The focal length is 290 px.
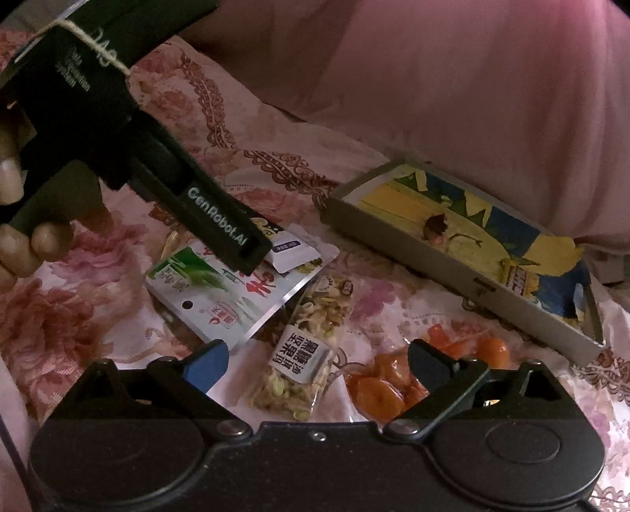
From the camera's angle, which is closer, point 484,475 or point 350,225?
point 484,475

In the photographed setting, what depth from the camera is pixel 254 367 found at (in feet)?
0.613

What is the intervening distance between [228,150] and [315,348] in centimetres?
35.4

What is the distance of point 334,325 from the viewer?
194 millimetres

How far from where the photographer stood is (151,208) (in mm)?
297

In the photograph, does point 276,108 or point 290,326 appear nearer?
point 290,326

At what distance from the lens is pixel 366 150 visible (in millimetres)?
493

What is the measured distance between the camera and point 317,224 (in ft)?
1.087

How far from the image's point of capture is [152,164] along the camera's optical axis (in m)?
0.091

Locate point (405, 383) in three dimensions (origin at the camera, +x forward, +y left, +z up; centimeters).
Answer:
(17.9, -5.7, -7.3)

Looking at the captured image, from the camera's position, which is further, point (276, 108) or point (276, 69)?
point (276, 69)

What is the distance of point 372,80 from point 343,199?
0.432 metres

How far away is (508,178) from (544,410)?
0.564 meters

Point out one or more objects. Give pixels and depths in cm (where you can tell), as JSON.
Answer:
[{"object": "tray", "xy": [433, 252], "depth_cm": 26.7}, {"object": "white-and-green packet", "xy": [221, 299], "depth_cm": 19.8}, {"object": "clear nut bar packet", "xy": [303, 362]}]

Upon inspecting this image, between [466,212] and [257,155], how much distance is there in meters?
0.335

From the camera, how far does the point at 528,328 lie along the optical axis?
0.237 metres

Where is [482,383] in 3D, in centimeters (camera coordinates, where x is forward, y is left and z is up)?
(7.5, -4.9, -3.4)

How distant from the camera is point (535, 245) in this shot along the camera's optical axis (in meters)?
0.382
